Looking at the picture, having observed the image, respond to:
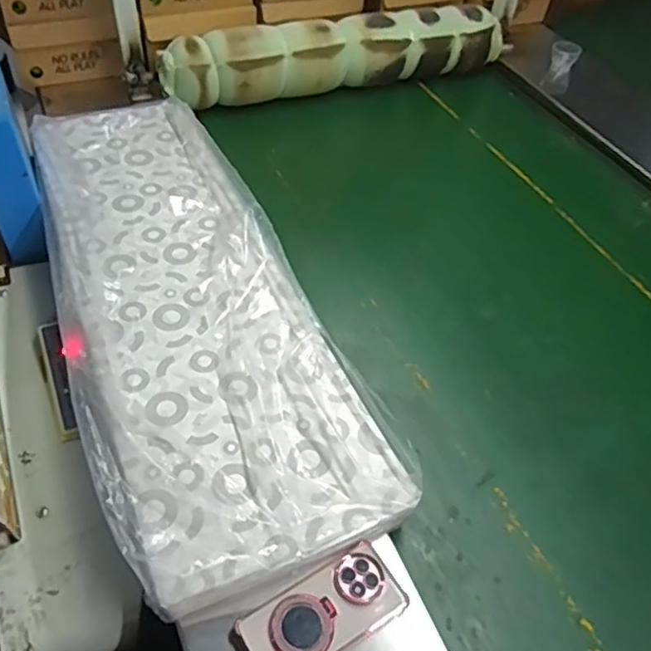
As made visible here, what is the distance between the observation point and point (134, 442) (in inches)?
26.81

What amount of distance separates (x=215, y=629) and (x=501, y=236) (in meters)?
0.766

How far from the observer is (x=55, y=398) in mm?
829

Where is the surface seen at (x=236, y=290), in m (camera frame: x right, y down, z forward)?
(-0.123, -0.048, 0.837)

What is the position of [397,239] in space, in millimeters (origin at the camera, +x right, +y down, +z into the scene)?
(122, -147, 1046)

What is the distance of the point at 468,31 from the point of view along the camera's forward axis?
1.370 m

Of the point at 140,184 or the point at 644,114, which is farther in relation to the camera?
the point at 644,114

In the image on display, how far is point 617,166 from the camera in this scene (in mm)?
1291

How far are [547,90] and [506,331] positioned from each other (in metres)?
0.812

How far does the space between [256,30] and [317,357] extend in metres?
0.774

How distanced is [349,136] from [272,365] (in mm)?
676

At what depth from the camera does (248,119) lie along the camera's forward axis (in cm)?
128.1

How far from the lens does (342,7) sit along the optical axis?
1.352m

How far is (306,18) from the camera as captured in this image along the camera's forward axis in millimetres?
1342

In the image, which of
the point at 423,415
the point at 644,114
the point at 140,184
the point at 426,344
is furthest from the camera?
the point at 644,114

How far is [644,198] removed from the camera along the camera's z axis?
1.208 metres

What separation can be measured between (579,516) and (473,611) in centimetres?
18.3

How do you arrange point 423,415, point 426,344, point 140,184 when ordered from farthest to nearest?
1. point 140,184
2. point 426,344
3. point 423,415

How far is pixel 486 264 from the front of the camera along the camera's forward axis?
1.018 m

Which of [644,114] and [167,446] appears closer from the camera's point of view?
[167,446]

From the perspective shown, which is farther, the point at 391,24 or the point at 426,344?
the point at 391,24

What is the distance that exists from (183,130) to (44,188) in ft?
0.879

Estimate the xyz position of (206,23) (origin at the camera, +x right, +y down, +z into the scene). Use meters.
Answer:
(-0.249, -0.630, 1.274)
